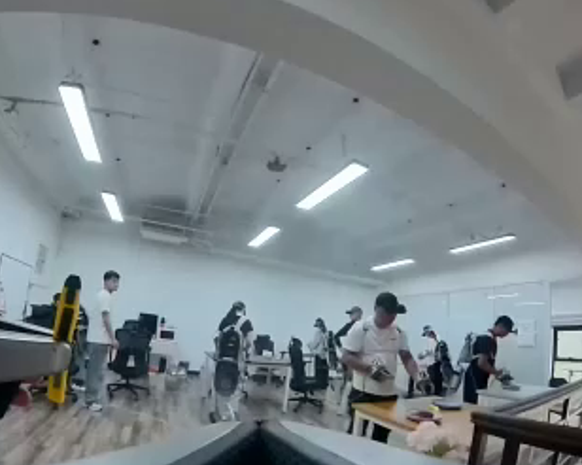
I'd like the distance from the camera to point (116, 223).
521.9 cm

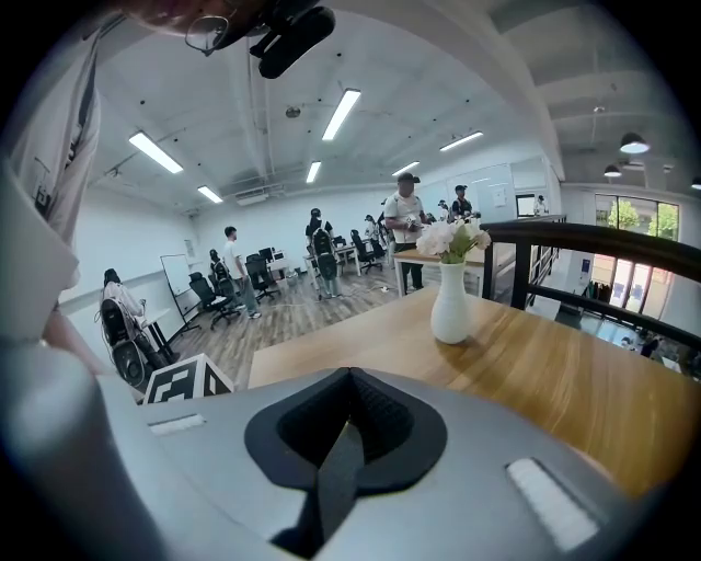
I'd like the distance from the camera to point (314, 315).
256.7 cm

